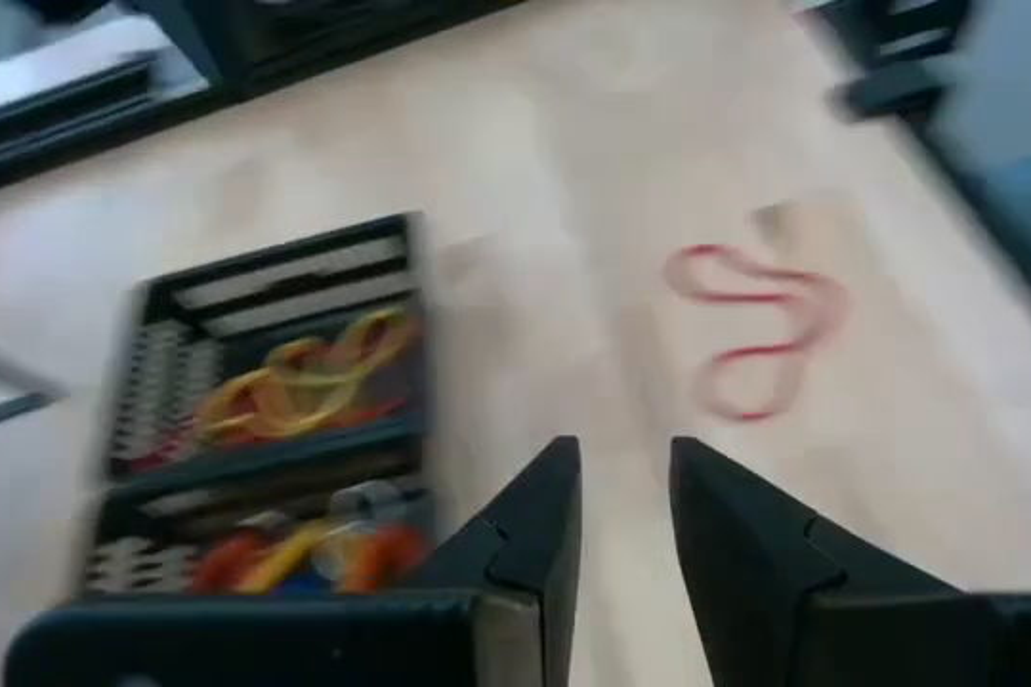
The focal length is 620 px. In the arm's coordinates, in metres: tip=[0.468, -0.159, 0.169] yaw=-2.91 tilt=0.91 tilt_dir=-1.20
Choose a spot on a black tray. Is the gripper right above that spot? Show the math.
Black tray: pixel (281, 294)
Where the gripper would land: (667, 607)
Error right in the image ≈ -0.190 m
Error up in the image ≈ 0.157 m
Image right, in the arm's axes = (cos(yaw), sin(yaw)) = (cos(-2.91), sin(-2.91)) = (-0.973, -0.230)
Image up, in the arm's axes = (-sin(yaw), cos(yaw)) = (0.230, -0.973)
Move = error right × image right + error up × image up = -0.190 × (-0.973, -0.230) + 0.157 × (0.230, -0.973) = (0.221, -0.109) m
Goal = tip + move = (0.468, -0.159) + (0.221, -0.109) = (0.689, -0.268) m
Distance to move = √(0.221² + (-0.109)²) = 0.246 m
Lined up (within 0.02 m)? 0.246 ≥ 0.02, so no
